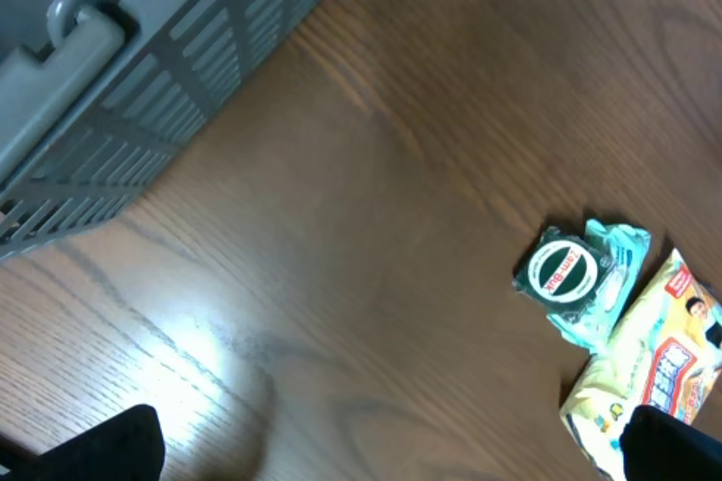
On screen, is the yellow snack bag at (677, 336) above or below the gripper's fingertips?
The yellow snack bag at (677, 336) appears above the gripper's fingertips in the photo.
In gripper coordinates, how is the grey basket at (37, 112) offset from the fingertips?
In the gripper's frame, the offset from the fingertips to the grey basket at (37, 112) is 3.5 in to the left, 2.1 in up and 2.1 in forward.
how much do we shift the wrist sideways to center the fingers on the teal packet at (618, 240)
Looks like 8.0 in to the right.
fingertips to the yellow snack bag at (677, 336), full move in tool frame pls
Shift 10.5 in to the right, 7.0 in down and 11.5 in forward.
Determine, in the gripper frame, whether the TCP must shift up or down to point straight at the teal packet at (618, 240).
To aim directly at the teal packet at (618, 240), the end effector must shift, in its own frame, down.
